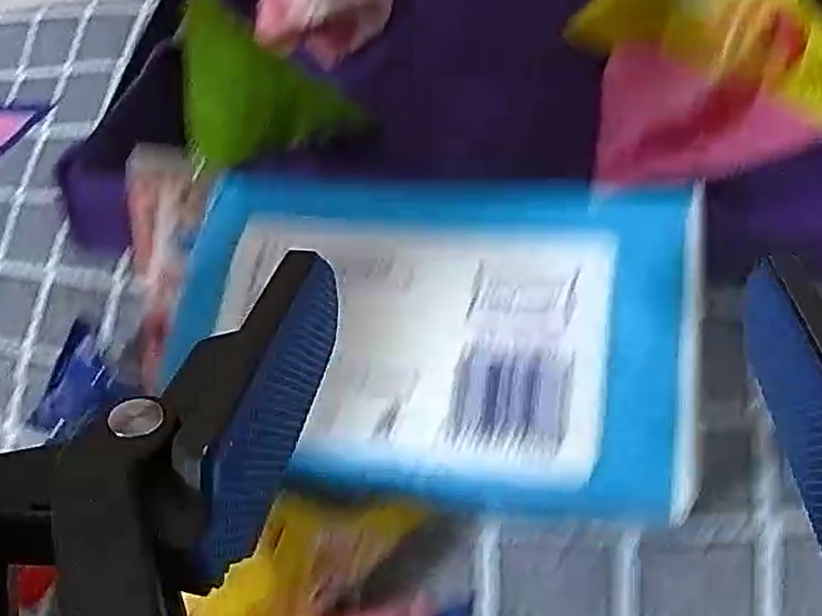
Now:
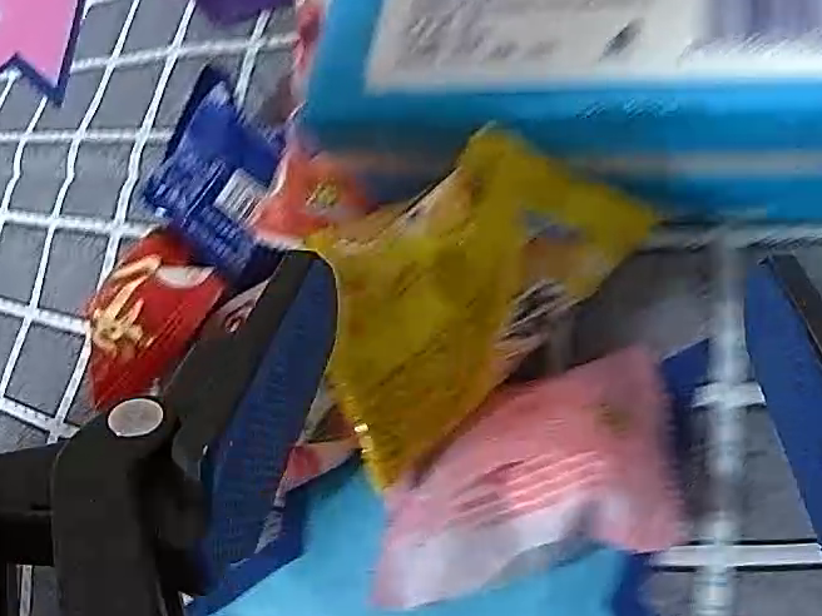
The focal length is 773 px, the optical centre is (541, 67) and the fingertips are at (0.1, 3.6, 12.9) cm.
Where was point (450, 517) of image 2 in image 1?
out of view
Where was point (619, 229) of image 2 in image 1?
[395, 530]
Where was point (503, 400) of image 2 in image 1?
out of view
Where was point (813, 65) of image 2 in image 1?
[531, 468]
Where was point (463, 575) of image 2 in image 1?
out of view
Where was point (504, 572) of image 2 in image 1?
out of view
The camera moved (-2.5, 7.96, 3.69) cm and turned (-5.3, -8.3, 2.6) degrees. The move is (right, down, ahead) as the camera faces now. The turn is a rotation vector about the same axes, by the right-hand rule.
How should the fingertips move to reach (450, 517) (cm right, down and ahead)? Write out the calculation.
Match in image 1: out of view, so can't triangulate
Estimated depth ≈ 14.7 cm
Right of the camera ≈ -2.0 cm
Down from the camera ≈ 9.8 cm
Offset = (right, down, depth) - fingertips = (-2.0, 9.8, 14.7) - (0.1, 3.6, 12.9) = (-2.1, 6.2, 1.8) cm
Between the fingers? no
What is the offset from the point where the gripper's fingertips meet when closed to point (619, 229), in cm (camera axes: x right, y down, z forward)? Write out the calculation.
Match in image 1: (395, 530)
Lens distortion: too large to triangulate
Estimated depth ≈ 16.7 cm
Right of the camera = (x - centre x) × depth / focal length = (619 - 541) × 16.7 / 773 = 1.7 cm
Down from the camera = (y - centre y) × depth / focal length = (229 - 67) × 16.7 / 773 = 3.5 cm
Offset = (right, down, depth) - fingertips = (1.7, 3.5, 16.7) - (0.1, 3.6, 12.9) = (1.6, -0.1, 3.8) cm
Between the fingers? no
